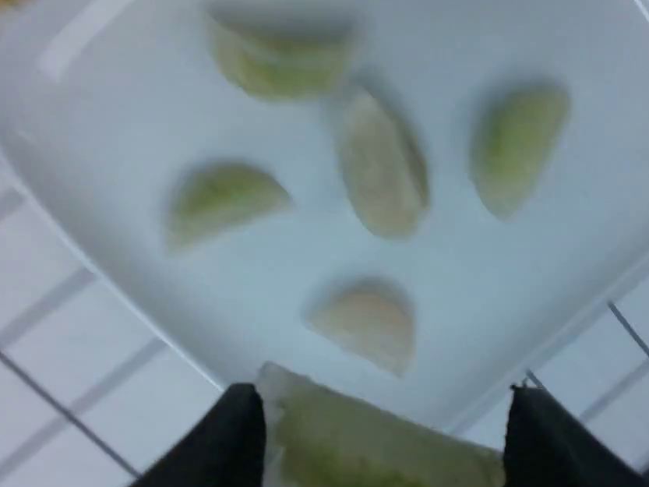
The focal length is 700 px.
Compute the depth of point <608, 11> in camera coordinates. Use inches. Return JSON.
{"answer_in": 11.1}
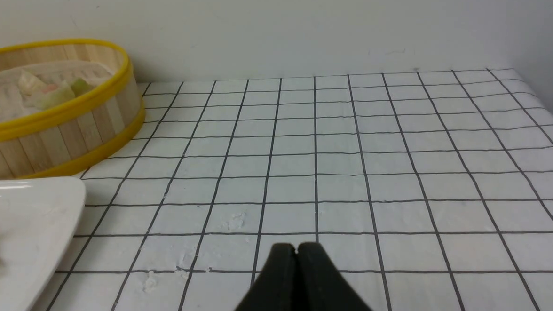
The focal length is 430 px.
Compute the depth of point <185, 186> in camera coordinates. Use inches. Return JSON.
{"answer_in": 16.1}
